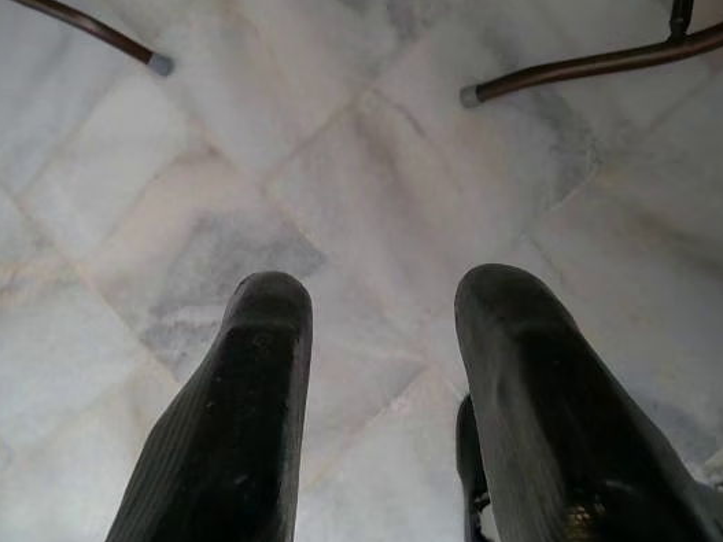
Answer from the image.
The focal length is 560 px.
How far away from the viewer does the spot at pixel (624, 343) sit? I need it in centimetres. 64.0 cm
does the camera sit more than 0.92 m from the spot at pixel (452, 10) No
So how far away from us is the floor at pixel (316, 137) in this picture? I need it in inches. 27.6 in
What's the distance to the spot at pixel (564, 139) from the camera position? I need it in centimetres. 67.4 cm
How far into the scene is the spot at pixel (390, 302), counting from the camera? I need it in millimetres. 668 mm
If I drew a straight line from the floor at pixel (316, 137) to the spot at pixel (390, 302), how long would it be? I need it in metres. 0.226 m
